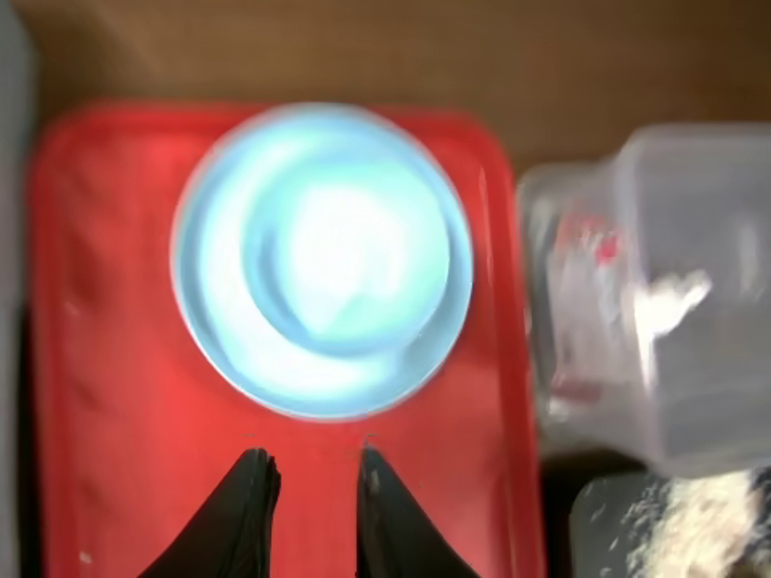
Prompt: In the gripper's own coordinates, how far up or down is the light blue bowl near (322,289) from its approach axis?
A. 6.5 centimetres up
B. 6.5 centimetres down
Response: B. 6.5 centimetres down

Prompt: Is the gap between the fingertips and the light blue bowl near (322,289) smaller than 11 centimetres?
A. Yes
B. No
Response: B. No

